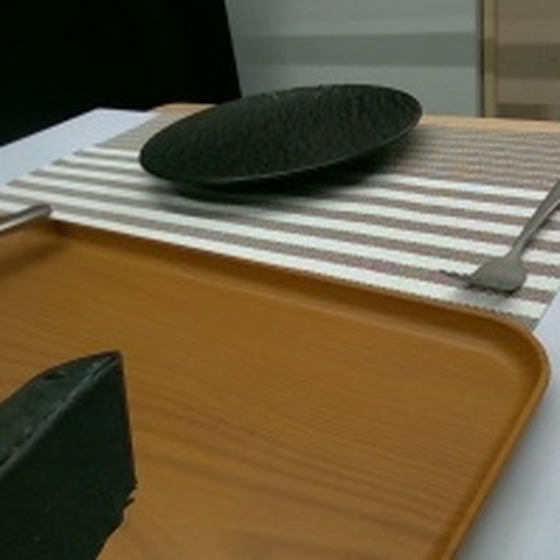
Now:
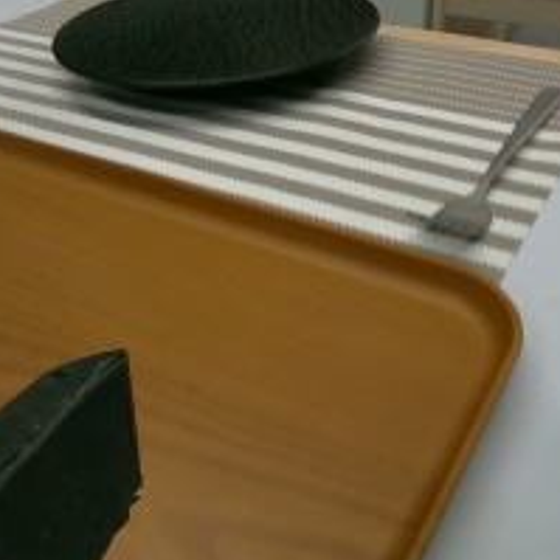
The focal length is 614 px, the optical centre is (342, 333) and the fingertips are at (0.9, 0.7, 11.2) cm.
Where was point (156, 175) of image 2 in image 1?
[222, 256]
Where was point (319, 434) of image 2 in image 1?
[363, 465]
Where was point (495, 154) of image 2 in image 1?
[529, 219]
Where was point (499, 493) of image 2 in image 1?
[530, 514]
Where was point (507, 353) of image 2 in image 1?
[534, 389]
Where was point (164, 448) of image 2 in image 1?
[226, 480]
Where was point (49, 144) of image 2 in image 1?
[134, 236]
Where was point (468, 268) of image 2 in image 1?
[501, 318]
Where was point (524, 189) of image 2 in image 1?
[558, 247]
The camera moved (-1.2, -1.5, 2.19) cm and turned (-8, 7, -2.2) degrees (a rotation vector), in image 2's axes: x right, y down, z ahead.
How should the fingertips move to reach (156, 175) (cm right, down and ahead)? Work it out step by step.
Match in image 1: (222, 256)
Lens distortion: small
Corrected for the turn = (222, 256) rotated by (8, -7, 2.2) degrees = (142, 156)
Disparity in y = 156 - 175 = -19 px
Pixels from centre = 156 - 333 = -177 px
Depth = (focal length * move down - pixels from centre * move ahead) / disparity = (614 * (-1.5) - (-177) * 2.19) / (-19) = (-921 - (-387.63)) / (-19) = -533.37 / (-19) = 28.1 cm
Right of the camera = (x - centre x) * depth / focal length = (156 - 342) * 28.1 / 614 = -8.5 cm
Down from the camera = (y - centre y) * depth / focal length = (175 - 333) * 28.1 / 614 = -7.2 cm
Offset = (right, down, depth) - fingertips = (-8.5, -7.2, 28.1) - (0.9, 0.7, 11.2) = (-9.4, -7.9, 16.9) cm
Is that point where the fingertips would close? no
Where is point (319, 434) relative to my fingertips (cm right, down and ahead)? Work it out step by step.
Match in image 1: (363, 465)
Lens distortion: small
Corrected for the turn = (363, 465) rotated by (8, -7, 2.2) degrees = (285, 377)
Disparity in y = 377 - 434 = -57 px
Pixels from centre = 377 - 333 = 44 px
Depth = (focal length * move down - pixels from centre * move ahead) / disparity = (614 * (-1.5) - 44 * 2.19) / (-57) = (-921 - 96.36) / (-57) = -1017.36 / (-57) = 17.8 cm
Right of the camera = (x - centre x) * depth / focal length = (319 - 342) * 17.8 / 614 = -0.7 cm
Down from the camera = (y - centre y) * depth / focal length = (434 - 333) * 17.8 / 614 = 2.9 cm
Offset = (right, down, depth) - fingertips = (-0.7, 2.9, 17.8) - (0.9, 0.7, 11.2) = (-1.6, 2.2, 6.6) cm
Is that point where the fingertips would close? no
